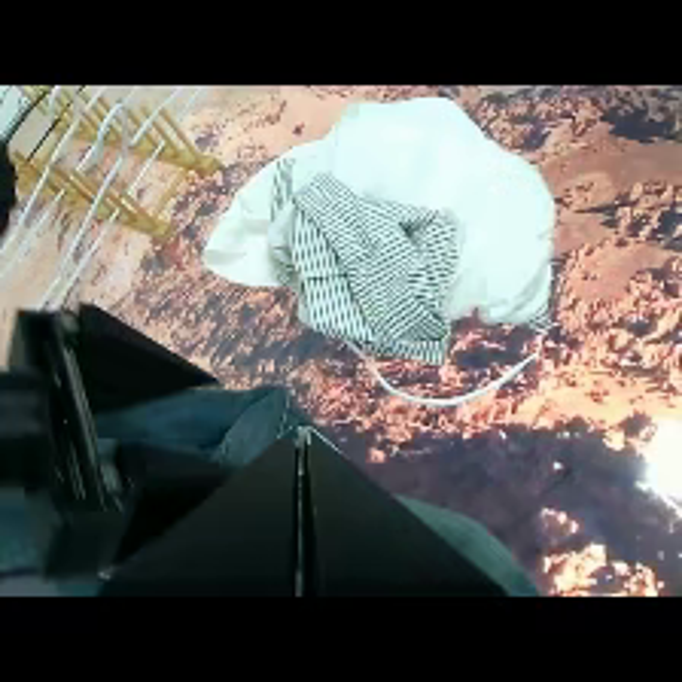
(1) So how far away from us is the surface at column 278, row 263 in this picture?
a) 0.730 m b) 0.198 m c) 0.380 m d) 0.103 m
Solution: a
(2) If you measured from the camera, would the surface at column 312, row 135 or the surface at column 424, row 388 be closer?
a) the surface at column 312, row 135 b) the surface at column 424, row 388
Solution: b
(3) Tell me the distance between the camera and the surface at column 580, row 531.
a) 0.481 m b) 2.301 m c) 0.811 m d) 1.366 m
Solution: a
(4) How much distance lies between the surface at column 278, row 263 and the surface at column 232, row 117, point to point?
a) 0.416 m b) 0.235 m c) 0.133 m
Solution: b
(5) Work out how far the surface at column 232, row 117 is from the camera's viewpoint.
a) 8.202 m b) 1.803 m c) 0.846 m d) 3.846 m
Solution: c
